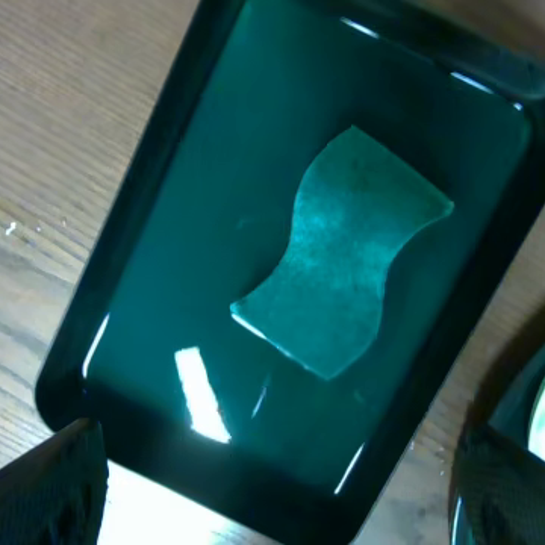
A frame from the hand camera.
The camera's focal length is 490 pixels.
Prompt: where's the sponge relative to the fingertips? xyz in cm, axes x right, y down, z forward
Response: (3.4, -4.6, 15.6)

